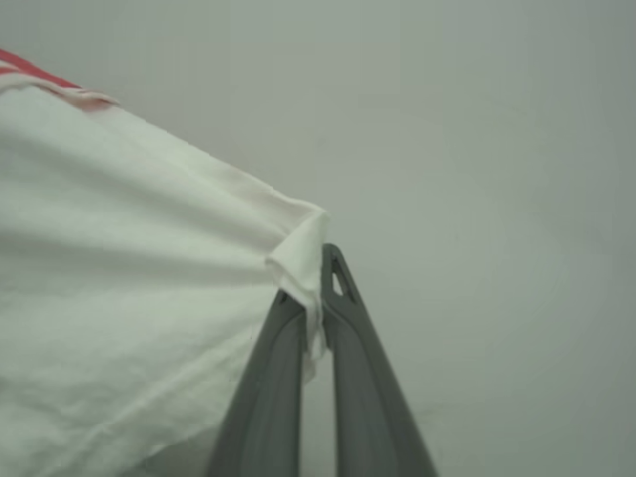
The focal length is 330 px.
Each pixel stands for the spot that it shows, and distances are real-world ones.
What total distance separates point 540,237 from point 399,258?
18.1 centimetres

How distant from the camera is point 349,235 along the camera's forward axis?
0.423 m

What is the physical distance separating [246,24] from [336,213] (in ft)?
0.803

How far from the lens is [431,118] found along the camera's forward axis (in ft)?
1.285

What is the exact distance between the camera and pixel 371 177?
1.318ft

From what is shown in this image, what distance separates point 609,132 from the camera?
1.243 ft

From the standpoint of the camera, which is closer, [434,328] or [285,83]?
[285,83]

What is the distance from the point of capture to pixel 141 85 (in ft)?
1.189

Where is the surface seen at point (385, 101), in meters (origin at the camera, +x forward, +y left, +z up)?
(0.388, -0.081, 0.166)

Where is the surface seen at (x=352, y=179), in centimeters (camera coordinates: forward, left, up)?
(40.1, -4.3, 7.3)

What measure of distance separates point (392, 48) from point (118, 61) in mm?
320

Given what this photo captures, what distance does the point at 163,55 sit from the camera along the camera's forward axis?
1.162 ft

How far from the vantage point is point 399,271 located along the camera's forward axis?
17.29 inches

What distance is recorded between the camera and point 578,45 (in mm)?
365

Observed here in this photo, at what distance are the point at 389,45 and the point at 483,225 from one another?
0.254m

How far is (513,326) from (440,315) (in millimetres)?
97

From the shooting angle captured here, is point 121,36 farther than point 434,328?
No

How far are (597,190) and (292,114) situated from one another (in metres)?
0.386

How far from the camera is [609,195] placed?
1.289ft

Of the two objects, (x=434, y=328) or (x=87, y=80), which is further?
(x=434, y=328)

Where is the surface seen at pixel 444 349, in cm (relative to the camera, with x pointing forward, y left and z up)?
(46.1, -17.9, -15.8)
